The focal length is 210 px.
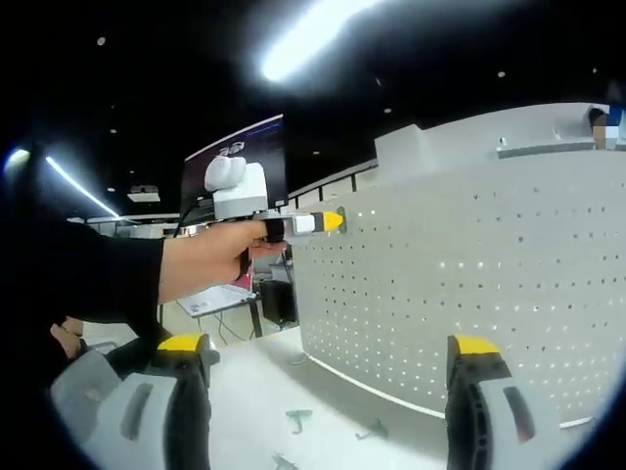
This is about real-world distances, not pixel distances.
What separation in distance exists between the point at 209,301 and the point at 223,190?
0.610m

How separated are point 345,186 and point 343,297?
4.157 meters

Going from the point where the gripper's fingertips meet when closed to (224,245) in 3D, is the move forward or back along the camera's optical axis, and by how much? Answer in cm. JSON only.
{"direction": "forward", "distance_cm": 7.9}

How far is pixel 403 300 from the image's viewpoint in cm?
27.2

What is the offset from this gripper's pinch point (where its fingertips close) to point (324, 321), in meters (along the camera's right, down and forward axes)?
(-0.014, 0.115, 0.284)

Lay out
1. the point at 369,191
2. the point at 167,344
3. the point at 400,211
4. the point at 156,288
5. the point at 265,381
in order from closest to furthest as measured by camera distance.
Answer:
the point at 167,344 → the point at 156,288 → the point at 400,211 → the point at 369,191 → the point at 265,381

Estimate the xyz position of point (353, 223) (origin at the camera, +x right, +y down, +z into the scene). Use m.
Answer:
(0.046, -0.027, 0.337)

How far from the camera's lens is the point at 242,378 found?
36.4 centimetres

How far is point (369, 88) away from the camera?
1876 millimetres

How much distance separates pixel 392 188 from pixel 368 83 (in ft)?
7.533

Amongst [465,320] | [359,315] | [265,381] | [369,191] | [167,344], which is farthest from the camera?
[265,381]

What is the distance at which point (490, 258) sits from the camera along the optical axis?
0.585 feet

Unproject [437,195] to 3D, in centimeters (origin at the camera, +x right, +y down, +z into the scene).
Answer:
(13.9, -5.6, 22.6)

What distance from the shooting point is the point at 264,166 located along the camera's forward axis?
0.662 m

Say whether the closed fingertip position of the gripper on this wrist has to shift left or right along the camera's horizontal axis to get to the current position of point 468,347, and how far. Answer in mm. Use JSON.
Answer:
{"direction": "right", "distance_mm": 50}

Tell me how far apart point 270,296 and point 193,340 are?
8.570 feet

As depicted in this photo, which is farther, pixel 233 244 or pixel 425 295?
pixel 425 295

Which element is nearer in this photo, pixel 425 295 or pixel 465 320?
pixel 465 320

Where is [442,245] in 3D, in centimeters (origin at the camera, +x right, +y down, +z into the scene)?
(14.4, 0.6, 22.6)

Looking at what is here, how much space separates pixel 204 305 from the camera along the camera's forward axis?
1.967 ft

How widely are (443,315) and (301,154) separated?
12.273ft

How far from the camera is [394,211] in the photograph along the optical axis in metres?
0.277

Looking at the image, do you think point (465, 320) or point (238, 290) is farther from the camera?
point (238, 290)

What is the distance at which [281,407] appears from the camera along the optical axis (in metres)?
0.278

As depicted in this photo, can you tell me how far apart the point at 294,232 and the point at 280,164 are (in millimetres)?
480

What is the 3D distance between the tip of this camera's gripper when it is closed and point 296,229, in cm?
14.2

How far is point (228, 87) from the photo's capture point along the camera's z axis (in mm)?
1717
